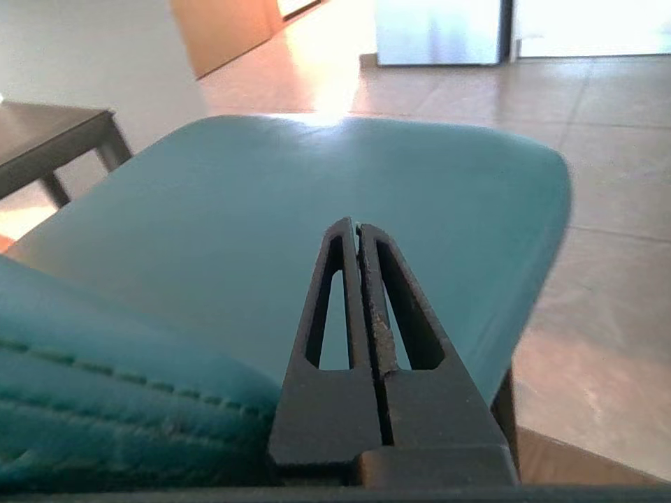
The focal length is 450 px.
| depth gap the surface at (x=489, y=47) vs the surface at (x=154, y=124) | 80 centimeters |
| true distance the surface at (x=308, y=96) to the surface at (x=489, y=47) | 87 centimeters |
| dist the surface at (x=383, y=81) to the surface at (x=108, y=128) | 167 centimeters |
| nearest to cam (the surface at (x=383, y=81)|the surface at (x=108, y=128)) | the surface at (x=108, y=128) |
| the surface at (x=308, y=96) vs the surface at (x=651, y=185) nearer | the surface at (x=651, y=185) |
| the surface at (x=492, y=41) depth value | 207 centimeters |
